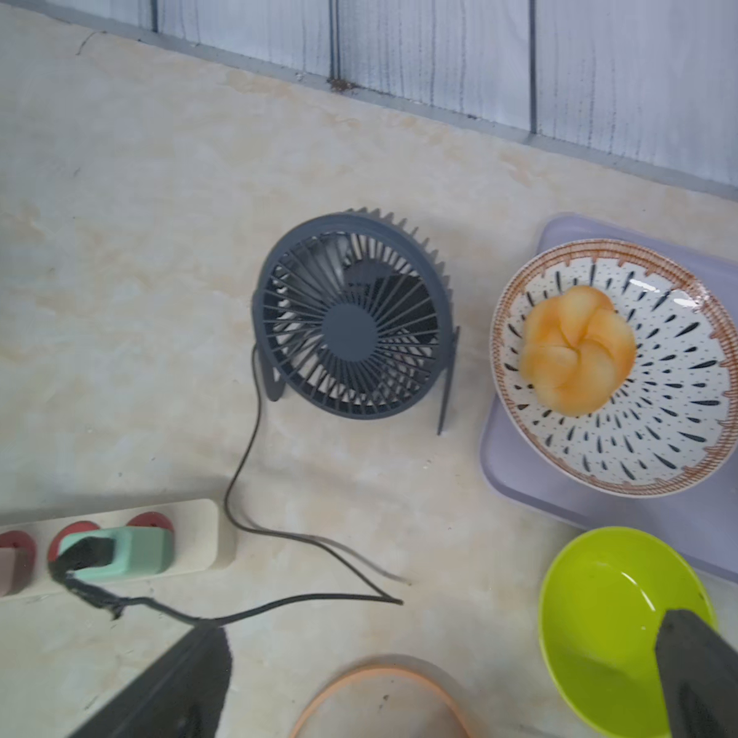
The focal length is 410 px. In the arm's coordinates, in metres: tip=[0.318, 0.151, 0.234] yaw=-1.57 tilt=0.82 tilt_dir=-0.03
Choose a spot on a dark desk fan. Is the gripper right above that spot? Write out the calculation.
Dark desk fan: at (356, 320)
Where the gripper would land: (417, 581)
Offset right in the image ≈ -0.042 m
Offset up in the image ≈ 0.146 m
Image right, in the arm's axes = (cos(yaw), sin(yaw)) = (cos(-1.57), sin(-1.57)) = (0.001, -1.000)
Image up, in the arm's axes = (-sin(yaw), cos(yaw)) = (1.000, 0.001)
Move = offset right × image right + offset up × image up = -0.042 × (0.001, -1.000) + 0.146 × (1.000, 0.001) = (0.146, 0.042) m
Goal = tip + move = (0.318, 0.151) + (0.146, 0.042) = (0.464, 0.193) m
Distance to move = √(0.146² + 0.042²) = 0.152 m
Lined up (within 0.02 m)? 0.152 ≥ 0.02, so no
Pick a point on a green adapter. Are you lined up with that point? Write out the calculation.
Green adapter: at (130, 551)
Where the gripper would land: (417, 581)
Offset right in the image ≈ -0.164 m
Offset up in the image ≈ 0.016 m
Image right, in the arm's axes = (cos(yaw), sin(yaw)) = (cos(-1.57), sin(-1.57)) = (0.001, -1.000)
Image up, in the arm's axes = (-sin(yaw), cos(yaw)) = (1.000, 0.001)
Move = offset right × image right + offset up × image up = -0.164 × (0.001, -1.000) + 0.016 × (1.000, 0.001) = (0.016, 0.164) m
Goal = tip + move = (0.318, 0.151) + (0.016, 0.164) = (0.334, 0.315) m
Distance to move = √(0.016² + 0.164²) = 0.165 m
Lined up (within 0.02 m)? 0.165 ≥ 0.02, so no
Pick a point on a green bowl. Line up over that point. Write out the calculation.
Green bowl: at (605, 607)
Where the gripper would land: (417, 581)
Offset right in the image ≈ 0.133 m
Offset up in the image ≈ -0.015 m
Image right, in the arm's axes = (cos(yaw), sin(yaw)) = (cos(-1.57), sin(-1.57)) = (0.001, -1.000)
Image up, in the arm's axes = (-sin(yaw), cos(yaw)) = (1.000, 0.001)
Move = offset right × image right + offset up × image up = 0.133 × (0.001, -1.000) + (-0.015) × (1.000, 0.001) = (-0.015, -0.133) m
Goal = tip + move = (0.318, 0.151) + (-0.015, -0.133) = (0.303, 0.018) m
Distance to move = √((-0.015)² + (-0.133)²) = 0.134 m
Lined up to begin with (within 0.02 m)? 0.134 ≥ 0.02, so no
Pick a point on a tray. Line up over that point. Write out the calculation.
Tray: at (734, 531)
Where the gripper would land: (417, 581)
Offset right in the image ≈ 0.244 m
Offset up in the image ≈ 0.035 m
Image right, in the arm's axes = (cos(yaw), sin(yaw)) = (cos(-1.57), sin(-1.57)) = (0.001, -1.000)
Image up, in the arm's axes = (-sin(yaw), cos(yaw)) = (1.000, 0.001)
Move = offset right × image right + offset up × image up = 0.244 × (0.001, -1.000) + 0.035 × (1.000, 0.001) = (0.035, -0.244) m
Goal = tip + move = (0.318, 0.151) + (0.035, -0.244) = (0.353, -0.093) m
Distance to move = √(0.035² + (-0.244)²) = 0.246 m
Lined up to begin with (within 0.02 m)? 0.246 ≥ 0.02, so no
